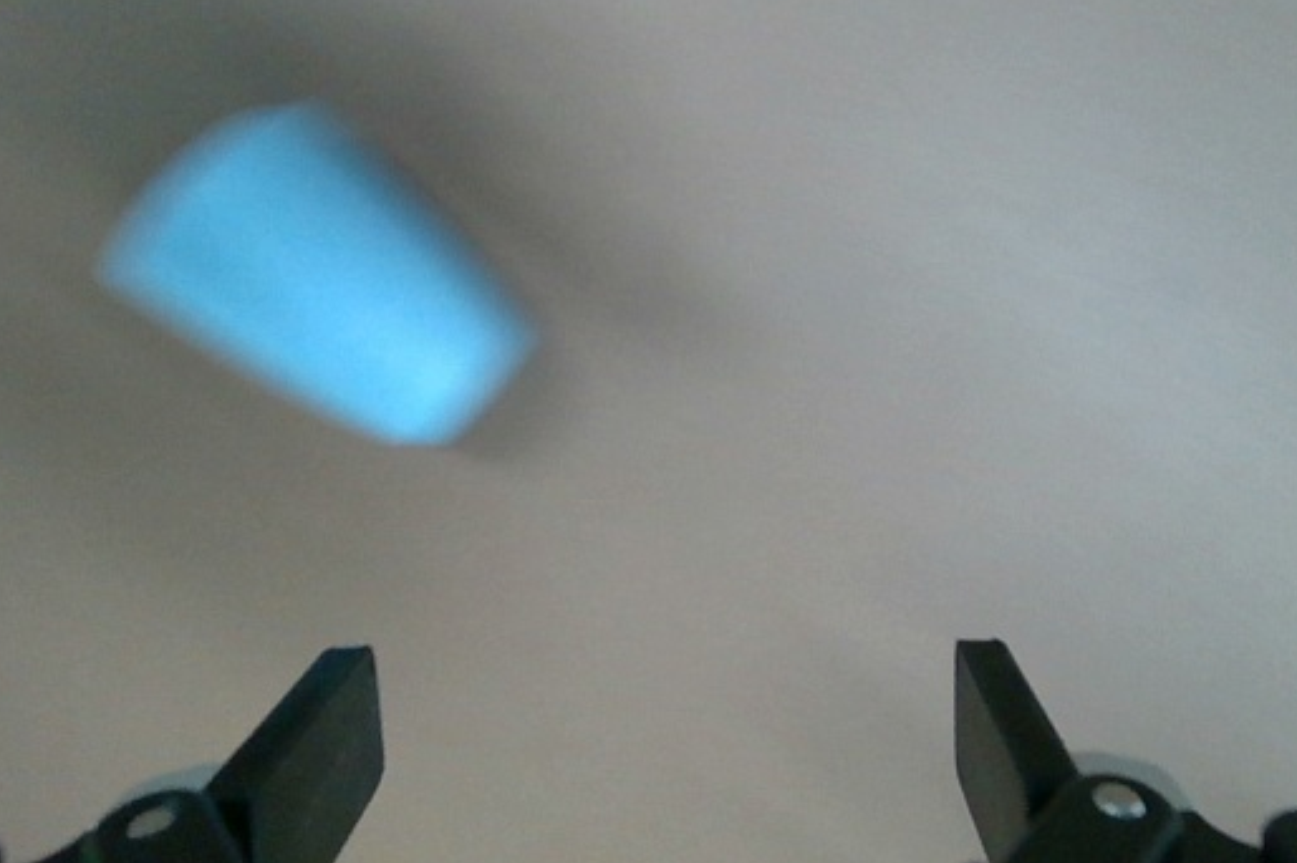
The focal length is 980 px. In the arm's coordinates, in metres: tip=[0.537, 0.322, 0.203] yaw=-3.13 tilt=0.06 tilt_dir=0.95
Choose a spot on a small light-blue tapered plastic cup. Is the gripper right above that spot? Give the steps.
Small light-blue tapered plastic cup: at (281, 246)
Where the gripper would land: (718, 370)
Error right in the picture ≈ -0.125 m
Error up in the picture ≈ 0.055 m
Picture right, in the arm's axes = (cos(yaw), sin(yaw)) = (cos(-3.13), sin(-3.13)) = (-1.000, -0.012)
Picture up, in the arm's axes = (-sin(yaw), cos(yaw)) = (0.012, -1.000)
Move = error right × picture right + error up × picture up = -0.125 × (-1.000, -0.012) + 0.055 × (0.012, -1.000) = (0.126, -0.053) m
Target = tip + move = (0.537, 0.322) + (0.126, -0.053) = (0.663, 0.269) m
Length of the move = √(0.126² + (-0.053)²) = 0.137 m
Lined up (within 0.02 m)? 0.137 ≥ 0.02, so no
